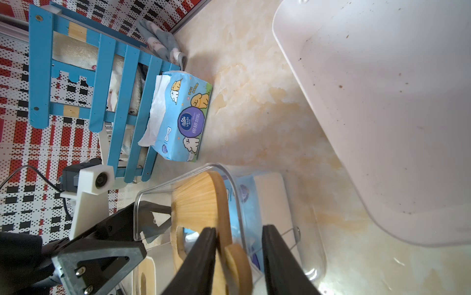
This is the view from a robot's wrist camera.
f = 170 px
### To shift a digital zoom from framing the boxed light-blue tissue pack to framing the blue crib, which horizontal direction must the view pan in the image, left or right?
left

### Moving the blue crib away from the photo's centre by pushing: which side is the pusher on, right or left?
right

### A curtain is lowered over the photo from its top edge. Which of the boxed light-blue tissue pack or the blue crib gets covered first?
the blue crib

